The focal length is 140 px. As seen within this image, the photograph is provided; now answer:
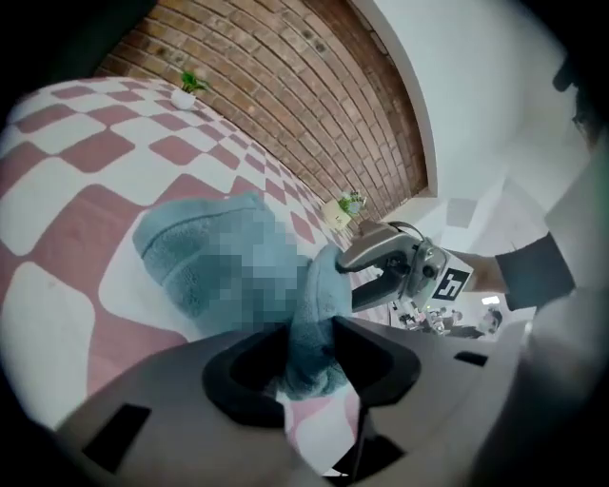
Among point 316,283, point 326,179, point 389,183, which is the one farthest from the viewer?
point 389,183

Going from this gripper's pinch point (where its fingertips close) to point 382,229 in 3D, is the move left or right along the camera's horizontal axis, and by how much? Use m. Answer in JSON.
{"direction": "right", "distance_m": 0.083}

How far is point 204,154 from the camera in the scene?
0.626ft

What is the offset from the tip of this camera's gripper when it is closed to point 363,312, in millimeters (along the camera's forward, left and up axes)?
(191, -119, -100)

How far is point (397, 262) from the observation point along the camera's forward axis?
0.186 m

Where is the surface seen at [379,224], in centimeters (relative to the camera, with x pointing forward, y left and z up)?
(17.7, -9.4, 2.8)

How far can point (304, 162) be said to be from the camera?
0.617 meters

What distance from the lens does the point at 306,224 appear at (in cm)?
36.6

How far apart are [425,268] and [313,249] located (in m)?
0.205

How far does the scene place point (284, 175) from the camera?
1.623 feet

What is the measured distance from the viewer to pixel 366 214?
0.978 metres

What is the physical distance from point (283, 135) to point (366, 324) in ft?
2.232

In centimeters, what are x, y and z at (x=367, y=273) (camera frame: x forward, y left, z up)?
(58.3, -25.7, -11.8)

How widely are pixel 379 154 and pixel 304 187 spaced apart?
0.462m

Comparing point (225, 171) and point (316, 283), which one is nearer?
point (316, 283)

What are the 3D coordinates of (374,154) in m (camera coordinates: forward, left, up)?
(0.645, -0.354, 0.488)

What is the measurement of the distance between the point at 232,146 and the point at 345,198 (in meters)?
0.412

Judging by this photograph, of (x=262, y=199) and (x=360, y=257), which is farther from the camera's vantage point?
(x=262, y=199)

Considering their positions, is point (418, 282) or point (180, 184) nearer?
point (180, 184)

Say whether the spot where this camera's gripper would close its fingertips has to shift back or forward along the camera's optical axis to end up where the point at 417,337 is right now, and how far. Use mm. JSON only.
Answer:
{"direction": "back", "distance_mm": 60}

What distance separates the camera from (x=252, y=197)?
8.90 inches

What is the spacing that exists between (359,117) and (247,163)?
560 millimetres

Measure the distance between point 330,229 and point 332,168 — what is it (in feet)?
1.197

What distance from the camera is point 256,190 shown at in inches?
10.29

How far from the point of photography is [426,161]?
2.132 ft

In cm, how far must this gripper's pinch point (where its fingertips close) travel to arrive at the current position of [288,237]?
15.9

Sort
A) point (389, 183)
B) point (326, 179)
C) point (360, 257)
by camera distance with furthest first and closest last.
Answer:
point (389, 183), point (326, 179), point (360, 257)
